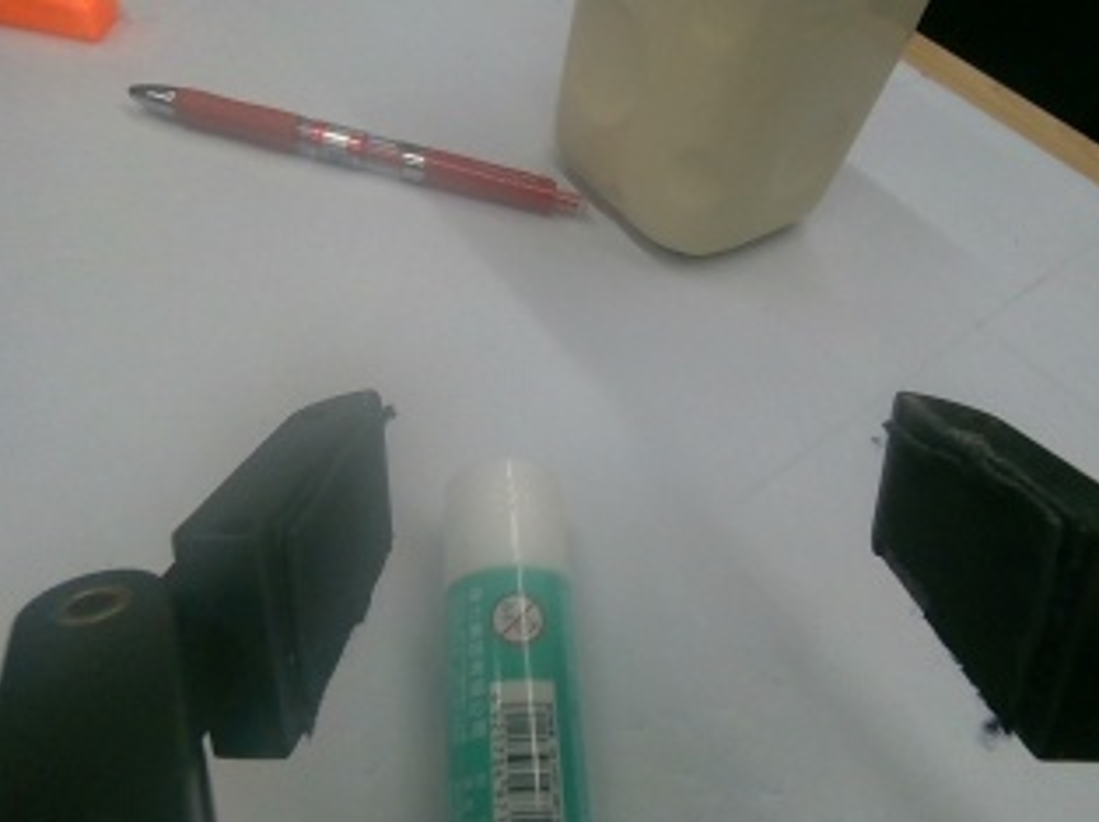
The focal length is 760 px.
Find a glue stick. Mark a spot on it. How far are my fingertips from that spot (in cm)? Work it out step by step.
Where the fingertips would meet: pixel (632, 463), depth ≈ 11.2 cm
Glue stick: pixel (516, 659), depth ≈ 13.3 cm
Ahead = object depth - fingertip depth = 13.3 - 11.2 = 2.1 cm
Right of the fingertips ≈ -1.9 cm
Down from the fingertips ≈ 3.6 cm
Total distance = √(ahead² + right² + down²) = √(2.1² + (-1.9)² + 3.6²) = 4.6 cm
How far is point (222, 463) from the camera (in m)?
0.174
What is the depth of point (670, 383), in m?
0.218
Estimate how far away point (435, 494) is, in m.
0.180
